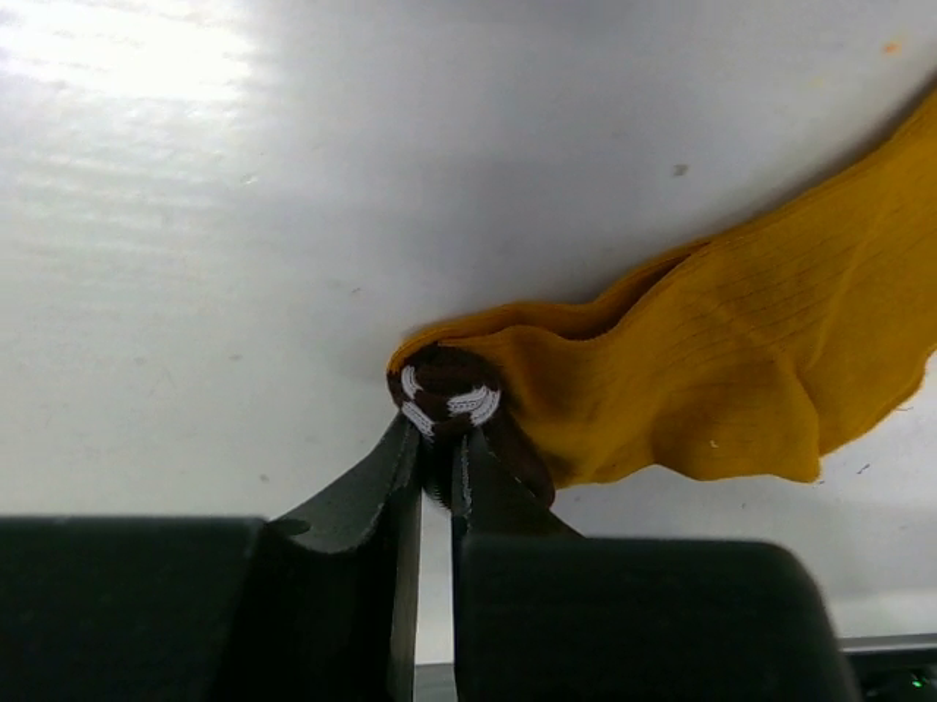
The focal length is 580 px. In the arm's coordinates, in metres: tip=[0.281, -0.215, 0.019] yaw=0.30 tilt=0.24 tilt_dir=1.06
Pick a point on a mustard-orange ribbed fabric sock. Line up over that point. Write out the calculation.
Mustard-orange ribbed fabric sock: pixel (743, 354)
Going straight down, the gripper lands at: (443, 422)
Gap right in the picture ≈ 0.083 m
Gap up in the picture ≈ 0.009 m
Picture right, in the arm's axes = (cos(yaw), sin(yaw)) = (cos(0.30), sin(0.30)) = (0.955, 0.296)
Picture up, in the arm's axes = (-sin(yaw), cos(yaw)) = (-0.296, 0.955)
Move = gap right × picture right + gap up × picture up = 0.083 × (0.955, 0.296) + 0.009 × (-0.296, 0.955) = (0.077, 0.033) m
Target = tip + move = (0.281, -0.215) + (0.077, 0.033) = (0.358, -0.182) m
Distance to move = √(0.077² + 0.033²) = 0.084 m
Lined up already (within 0.02 m)? 0.084 ≥ 0.02, so no
